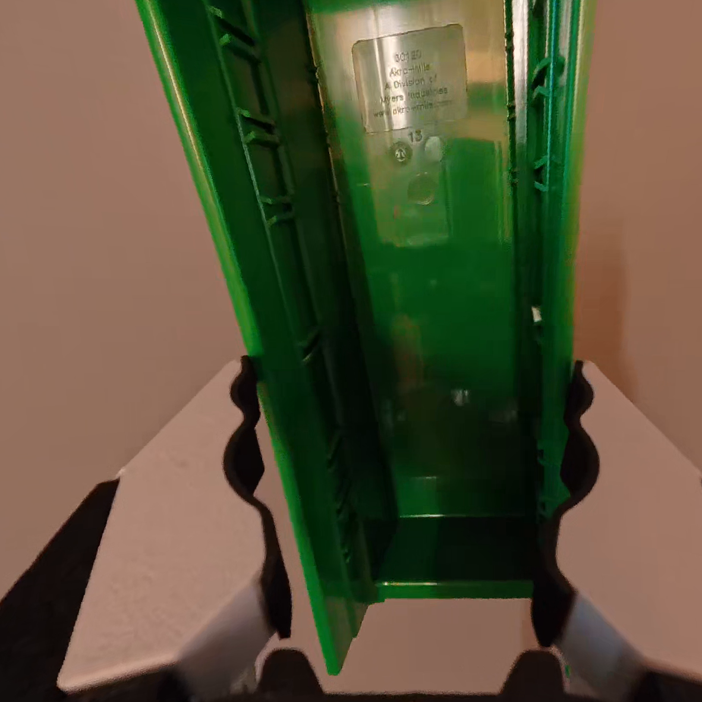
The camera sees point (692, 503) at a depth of 0.07 meters.
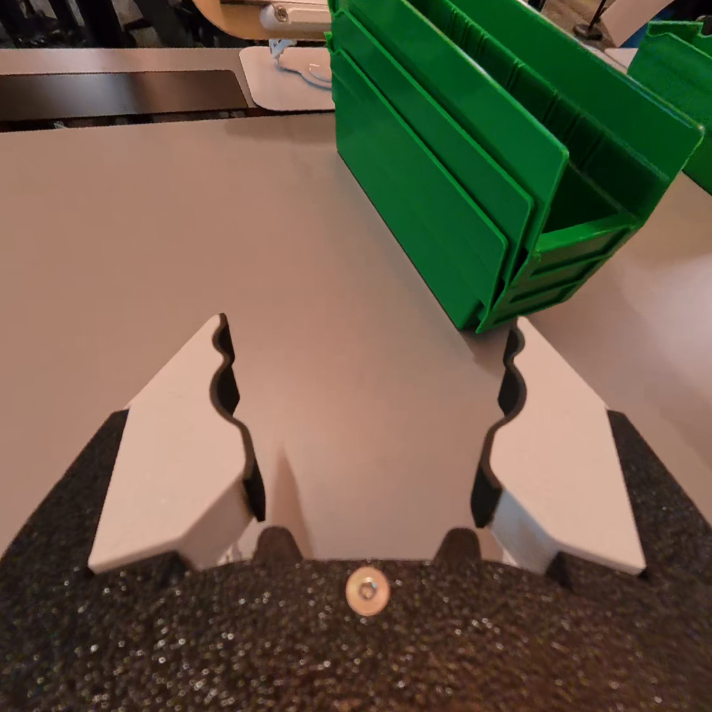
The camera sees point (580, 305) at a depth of 0.32 meters.
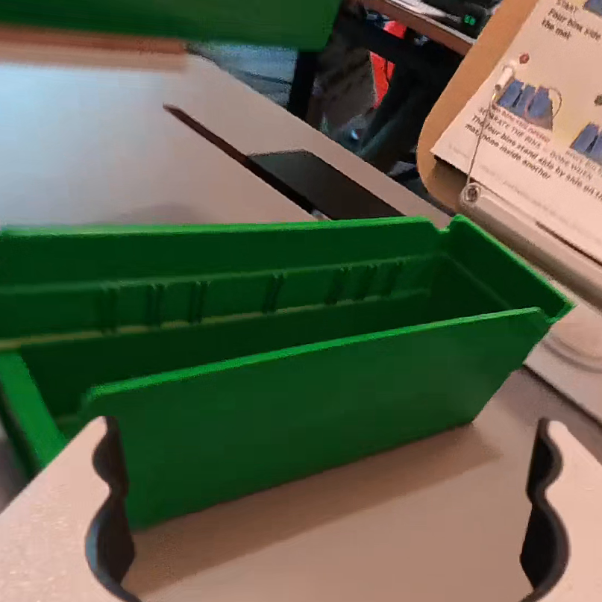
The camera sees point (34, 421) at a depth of 0.23 meters.
